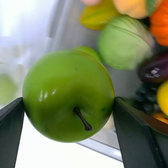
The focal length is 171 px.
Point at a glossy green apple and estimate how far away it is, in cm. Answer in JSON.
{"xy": [68, 93], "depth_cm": 11.2}
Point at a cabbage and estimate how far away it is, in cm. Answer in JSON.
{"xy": [125, 41], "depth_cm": 27.9}
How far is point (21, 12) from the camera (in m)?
0.44
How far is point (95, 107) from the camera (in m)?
0.12
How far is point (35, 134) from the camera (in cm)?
40.9
